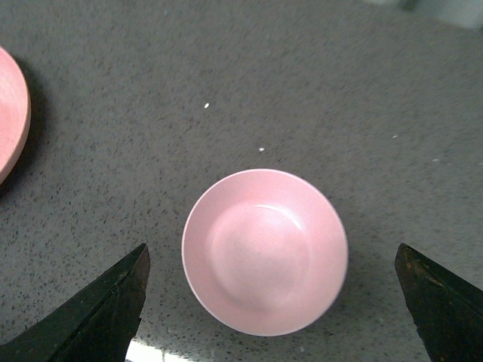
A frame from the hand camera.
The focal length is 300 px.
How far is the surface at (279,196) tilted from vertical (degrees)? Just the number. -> 22
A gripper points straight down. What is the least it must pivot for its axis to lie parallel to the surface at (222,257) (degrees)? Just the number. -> 82
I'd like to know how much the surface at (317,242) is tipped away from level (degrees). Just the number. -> 64
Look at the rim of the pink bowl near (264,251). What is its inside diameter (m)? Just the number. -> 0.116
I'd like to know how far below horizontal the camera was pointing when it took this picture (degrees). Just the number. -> 67
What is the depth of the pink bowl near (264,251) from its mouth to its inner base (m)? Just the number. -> 0.041
